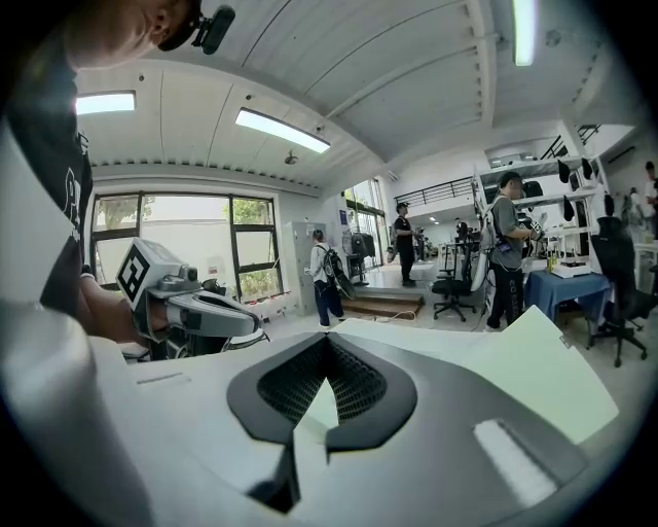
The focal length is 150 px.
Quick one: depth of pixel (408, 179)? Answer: 530.1cm
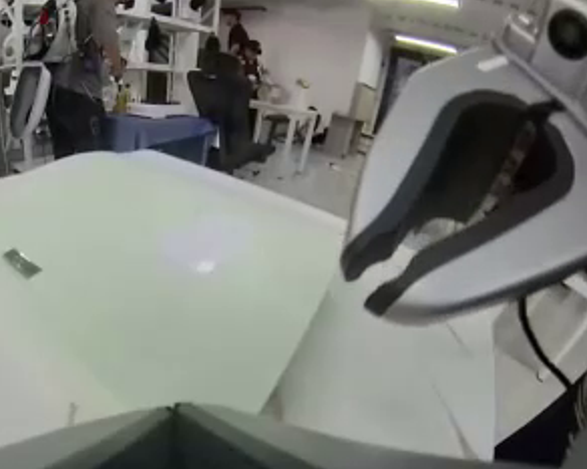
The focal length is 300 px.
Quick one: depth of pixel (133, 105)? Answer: 176.8cm
